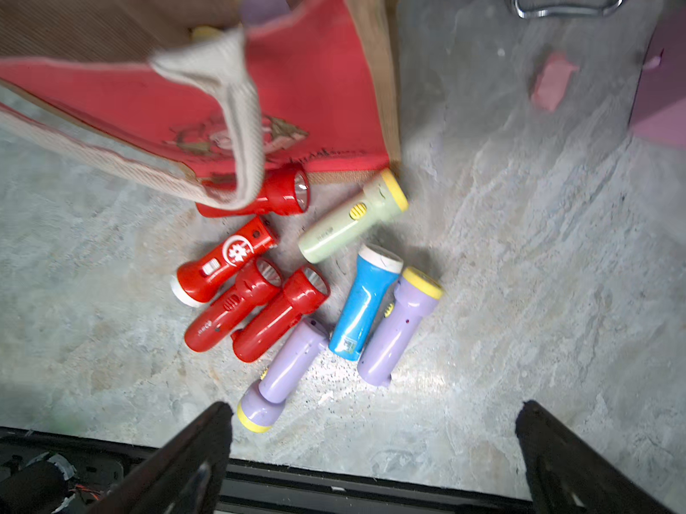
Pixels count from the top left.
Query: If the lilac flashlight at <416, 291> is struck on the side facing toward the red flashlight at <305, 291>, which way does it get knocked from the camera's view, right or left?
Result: Right.
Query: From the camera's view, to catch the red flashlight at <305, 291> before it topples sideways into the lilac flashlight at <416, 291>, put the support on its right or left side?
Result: Right.
